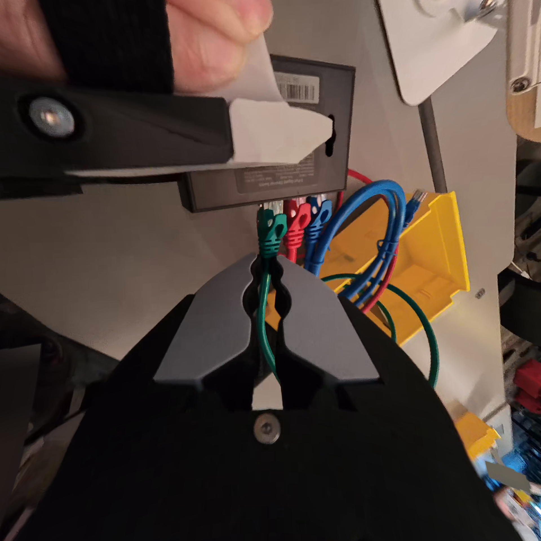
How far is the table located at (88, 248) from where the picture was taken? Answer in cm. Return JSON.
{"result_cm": 26.9}
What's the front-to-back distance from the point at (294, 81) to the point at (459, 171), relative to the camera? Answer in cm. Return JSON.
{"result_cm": 31.0}
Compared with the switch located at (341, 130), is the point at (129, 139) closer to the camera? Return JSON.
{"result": true}
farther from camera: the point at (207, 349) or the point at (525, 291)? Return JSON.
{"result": "point at (525, 291)"}
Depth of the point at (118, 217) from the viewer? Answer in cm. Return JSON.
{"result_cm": 26.5}
